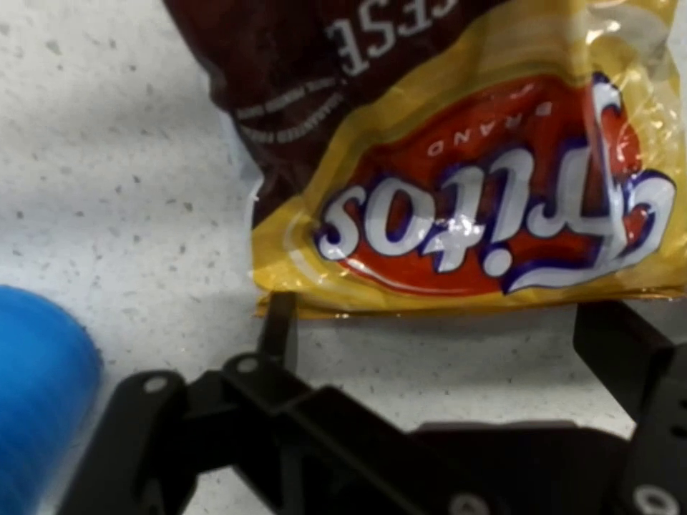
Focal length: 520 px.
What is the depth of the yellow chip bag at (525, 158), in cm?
12.0
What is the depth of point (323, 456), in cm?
8.5
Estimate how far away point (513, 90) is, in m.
0.11
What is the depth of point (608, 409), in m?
0.19
